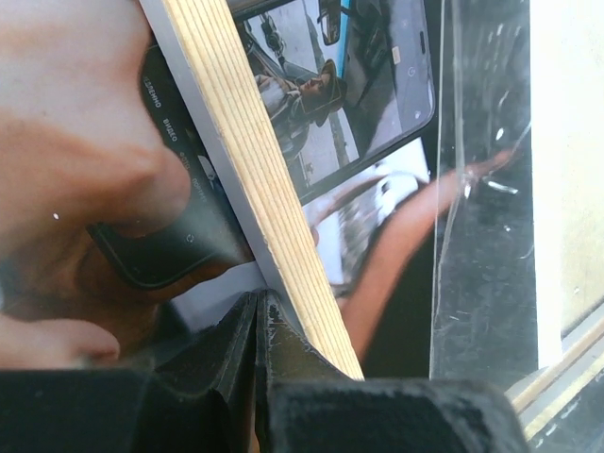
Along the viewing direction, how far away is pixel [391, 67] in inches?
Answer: 6.0 inches
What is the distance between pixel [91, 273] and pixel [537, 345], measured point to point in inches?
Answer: 10.4 inches
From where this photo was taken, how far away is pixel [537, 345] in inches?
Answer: 10.3 inches
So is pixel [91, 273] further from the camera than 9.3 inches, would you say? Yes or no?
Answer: no
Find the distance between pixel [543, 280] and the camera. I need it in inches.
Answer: 9.6 inches
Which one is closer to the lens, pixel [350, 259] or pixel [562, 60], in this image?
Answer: pixel [350, 259]
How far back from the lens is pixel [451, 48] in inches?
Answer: 6.5 inches
